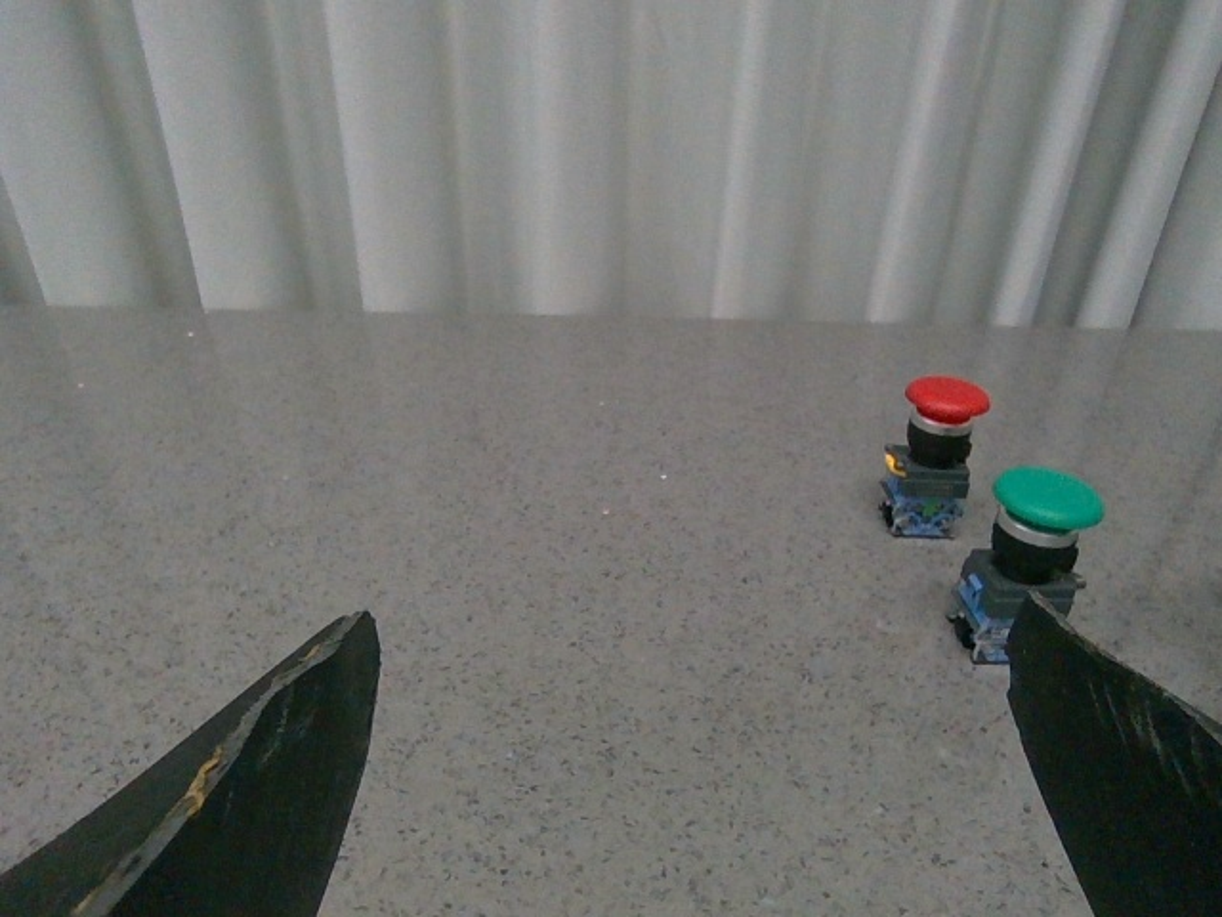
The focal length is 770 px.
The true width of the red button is 3.5 cm.
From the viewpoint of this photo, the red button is 35.1 cm away.
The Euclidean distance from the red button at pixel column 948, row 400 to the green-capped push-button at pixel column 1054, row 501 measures 8.5 cm.
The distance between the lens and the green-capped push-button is 27.9 cm.
